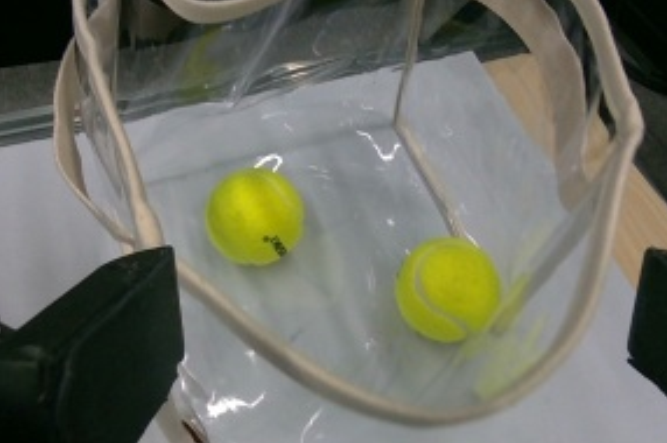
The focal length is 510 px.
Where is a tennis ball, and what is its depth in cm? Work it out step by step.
Position in the image: (448, 285)
Endpoints: (422, 334), (473, 245)
Apparent span = √((473 − 422)² + (334 − 245)²) = 103 px
Physical span ≈ 6.4 cm
Distance = focal length × physical span / apparent span = 510 × 6.4 / 103 = 31.7 cm
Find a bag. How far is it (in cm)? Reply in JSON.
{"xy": [348, 73], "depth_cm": 46.6}
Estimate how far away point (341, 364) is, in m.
0.342
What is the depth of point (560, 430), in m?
0.332
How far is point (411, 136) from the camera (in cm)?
44.4
